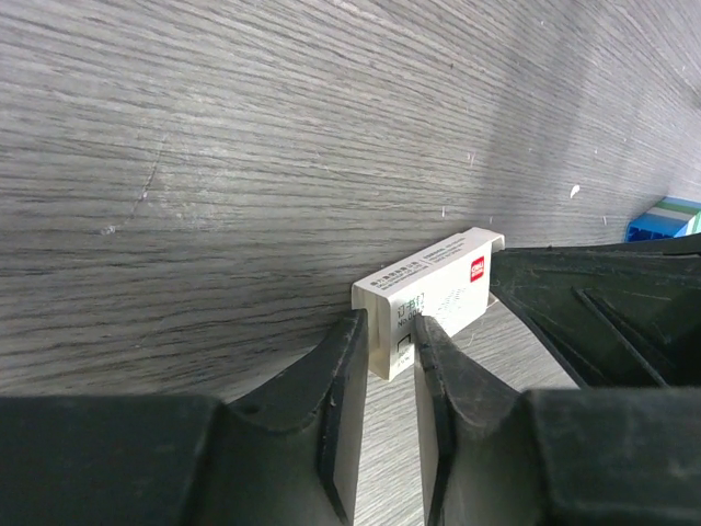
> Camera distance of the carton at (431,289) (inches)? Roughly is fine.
Somewhere near 6 in.
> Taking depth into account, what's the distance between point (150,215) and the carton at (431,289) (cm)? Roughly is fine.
It comes to 8 cm.
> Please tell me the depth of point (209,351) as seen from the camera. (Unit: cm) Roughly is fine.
Maybe 12 cm.
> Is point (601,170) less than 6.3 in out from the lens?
no
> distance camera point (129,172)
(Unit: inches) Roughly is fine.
Roughly 4 in from the viewpoint.
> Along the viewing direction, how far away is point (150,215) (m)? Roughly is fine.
I'd estimate 0.10 m.
